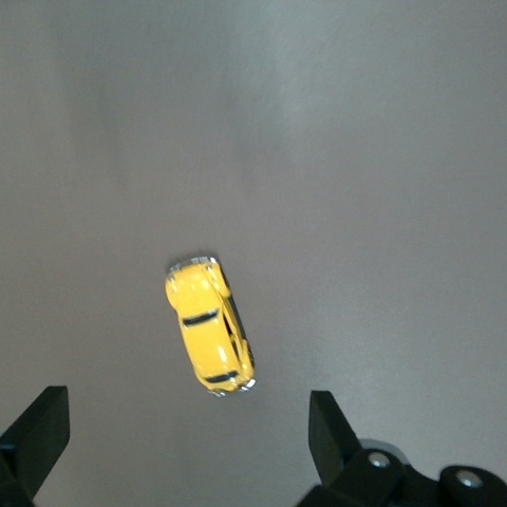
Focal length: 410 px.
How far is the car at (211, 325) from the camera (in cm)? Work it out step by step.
Physical span ≈ 4.7 cm
Endpoints: (182, 336), (237, 316)
Apparent span = sqrt((237 - 182)^2 + (336 - 316)^2) = 59 px
Distance from the camera = focal length * physical span / apparent span = 410 * 4.7 / 59 = 32.7 cm
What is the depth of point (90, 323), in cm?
35.8
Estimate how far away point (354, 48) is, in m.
0.29
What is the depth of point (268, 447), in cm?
35.3
